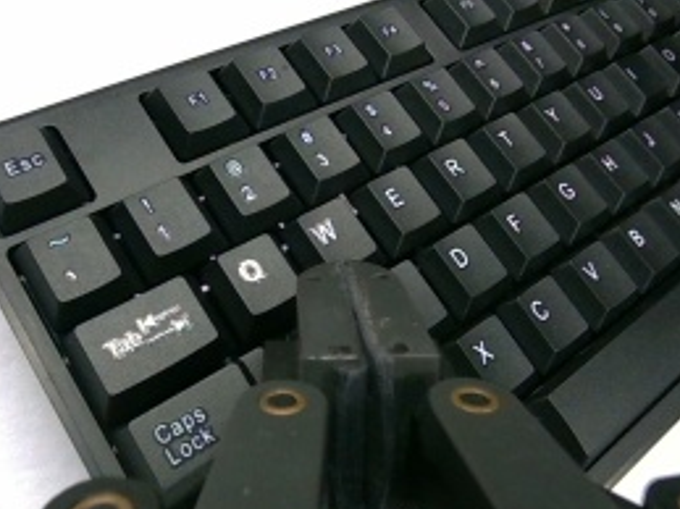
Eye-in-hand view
Say the depth of the surface at [27, 266]. Use a full sentence.
From where the picture was taken, the surface at [27, 266] is about 3.9 inches away.

I'd like the distance from the camera to the surface at [153, 142]. Use a full sentence.
The camera is separated from the surface at [153, 142] by 4.7 inches.

What's the distance to the surface at [287, 491] from the camera position? Use a full sentence.
Seen from the camera, the surface at [287, 491] lies at a depth of 2.1 inches.

What depth does the camera see the surface at [234, 240] at? Use a full sentence.
The camera is separated from the surface at [234, 240] by 4.5 inches.

In three-dimensional space, how far apart are the surface at [64, 64] and the surface at [153, 142]? Use a full sentence.
In the real scene, the surface at [64, 64] and the surface at [153, 142] are separated by 1.8 inches, point to point.

How far is the surface at [555, 127] from where the picture was taken? Use a full sentence.
Seen from the camera, the surface at [555, 127] lies at a depth of 5.9 inches.

What's the range from the camera to the surface at [30, 48]? Use a full sentence.
Relative to the camera, the surface at [30, 48] sits at a depth of 5.6 inches.

In this picture, how far from the camera is the surface at [64, 64]? Use a full sentence.
From the lens, the surface at [64, 64] is about 5.6 inches away.

